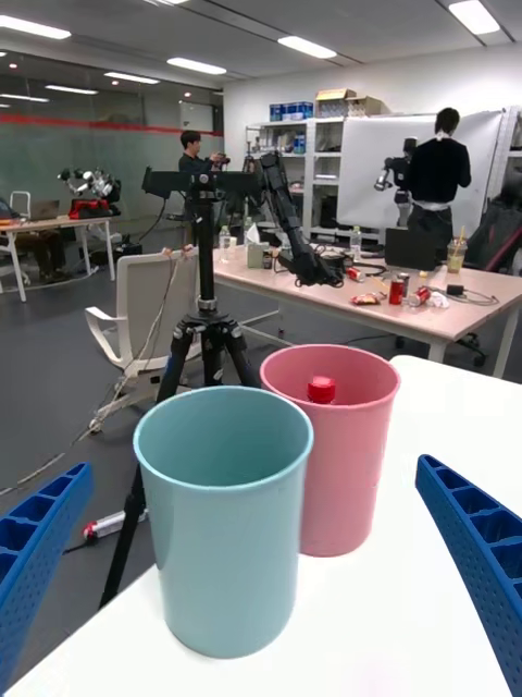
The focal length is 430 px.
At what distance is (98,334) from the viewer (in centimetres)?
204.5

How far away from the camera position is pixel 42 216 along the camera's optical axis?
4.500 metres

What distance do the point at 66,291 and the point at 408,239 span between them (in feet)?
13.032

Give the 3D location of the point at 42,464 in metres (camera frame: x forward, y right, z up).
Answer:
(2.028, -1.033, -0.543)

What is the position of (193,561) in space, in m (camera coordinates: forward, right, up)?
(0.362, -0.056, -0.179)

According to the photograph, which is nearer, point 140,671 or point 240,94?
point 140,671

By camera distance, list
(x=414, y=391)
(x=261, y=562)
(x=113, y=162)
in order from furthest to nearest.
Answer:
(x=113, y=162)
(x=414, y=391)
(x=261, y=562)

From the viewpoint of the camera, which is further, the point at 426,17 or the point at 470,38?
the point at 470,38

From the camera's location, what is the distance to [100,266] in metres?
5.766

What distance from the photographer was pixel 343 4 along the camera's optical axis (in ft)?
15.048

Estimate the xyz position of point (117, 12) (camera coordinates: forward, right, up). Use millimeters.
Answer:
(4933, -1644, 3943)

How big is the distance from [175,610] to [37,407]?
2.429 m

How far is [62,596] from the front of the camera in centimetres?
146.5

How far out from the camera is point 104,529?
5.549 feet

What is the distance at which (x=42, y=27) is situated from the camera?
17.202 ft

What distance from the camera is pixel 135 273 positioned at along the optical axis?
72.58 inches

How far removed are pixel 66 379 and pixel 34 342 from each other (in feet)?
2.822

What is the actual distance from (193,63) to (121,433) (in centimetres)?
673.8

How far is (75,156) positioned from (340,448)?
24.542 feet

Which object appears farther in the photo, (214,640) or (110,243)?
(110,243)

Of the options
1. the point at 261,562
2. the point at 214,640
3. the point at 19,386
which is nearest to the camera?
the point at 261,562

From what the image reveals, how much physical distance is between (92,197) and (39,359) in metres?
2.421

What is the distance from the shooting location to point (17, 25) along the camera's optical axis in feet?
17.094
